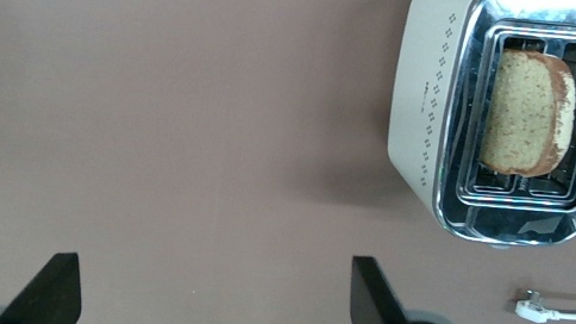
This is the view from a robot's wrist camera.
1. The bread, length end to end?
4.1 inches.
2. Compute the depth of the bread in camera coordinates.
15.0 inches.
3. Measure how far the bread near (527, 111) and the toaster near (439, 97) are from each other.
2.8 inches.
